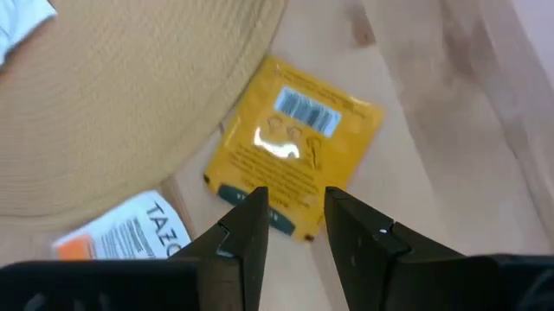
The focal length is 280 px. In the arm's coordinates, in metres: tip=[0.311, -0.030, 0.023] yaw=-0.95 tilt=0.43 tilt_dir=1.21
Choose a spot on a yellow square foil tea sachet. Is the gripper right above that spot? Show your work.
Yellow square foil tea sachet: pixel (293, 161)
Going straight down, the gripper lands at: (311, 193)
Gap right in the image ≈ -0.009 m
Gap up in the image ≈ 0.015 m
Image right, in the arm's axes = (cos(yaw), sin(yaw)) = (cos(-0.95), sin(-0.95)) = (0.582, -0.813)
Image up, in the arm's axes = (-sin(yaw), cos(yaw)) = (0.813, 0.582)
Move = gap right · image right + gap up · image up = -0.009 · (0.582, -0.813) + 0.015 · (0.813, 0.582) = (0.007, 0.016) m
New position = tip + move = (0.311, -0.030) + (0.007, 0.016) = (0.318, -0.014) m
Length of the move = √(0.007² + 0.016²) = 0.017 m
Lined up (within 0.02 m)? 0.017 < 0.02, so yes
